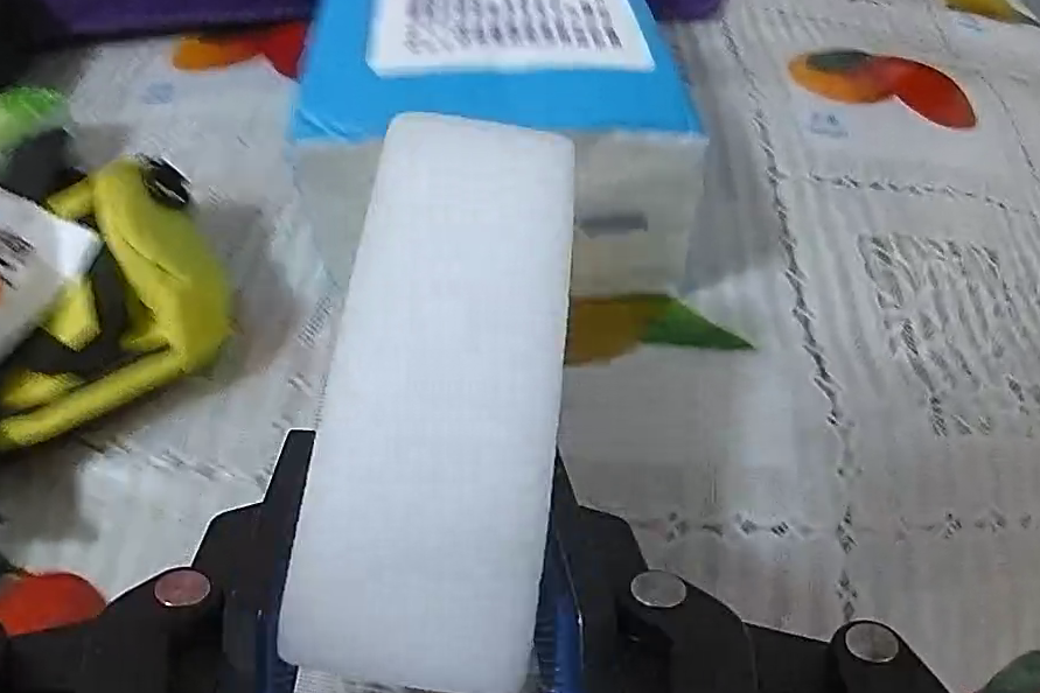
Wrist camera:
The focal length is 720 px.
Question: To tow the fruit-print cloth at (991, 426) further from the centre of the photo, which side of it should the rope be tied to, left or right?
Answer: right

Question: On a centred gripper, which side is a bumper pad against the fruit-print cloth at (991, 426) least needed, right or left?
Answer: left

